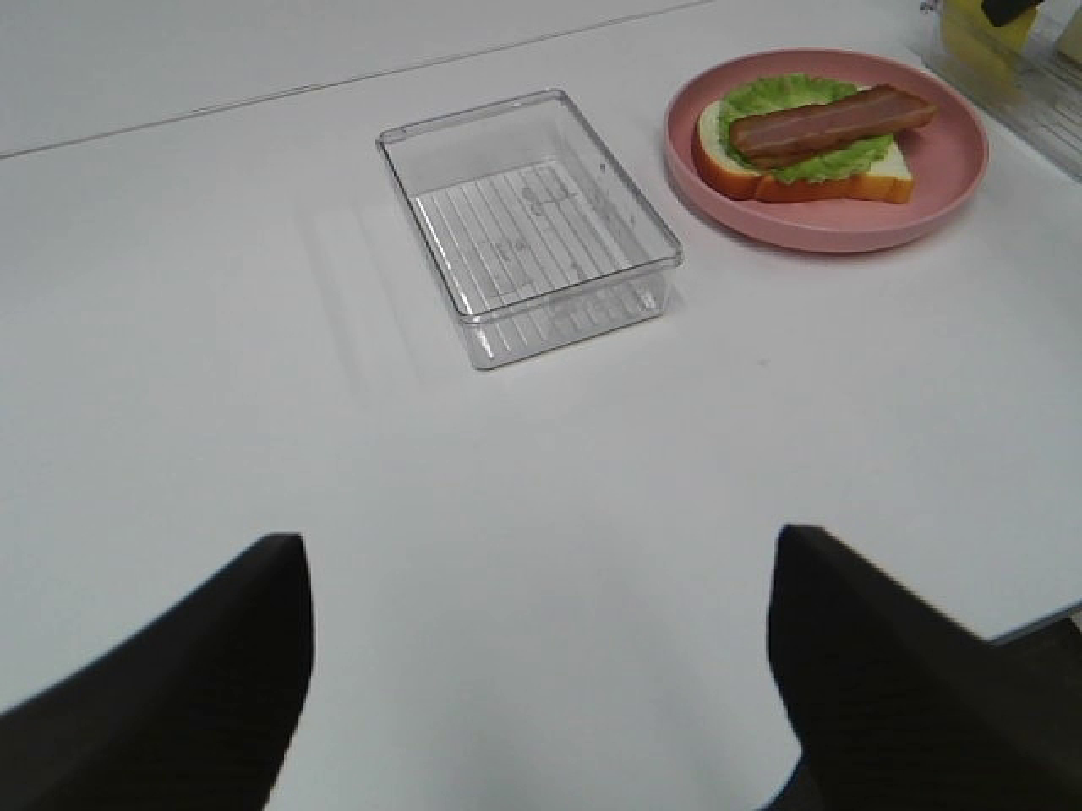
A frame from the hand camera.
End to end, the bacon strip spans about 0.134 meters.
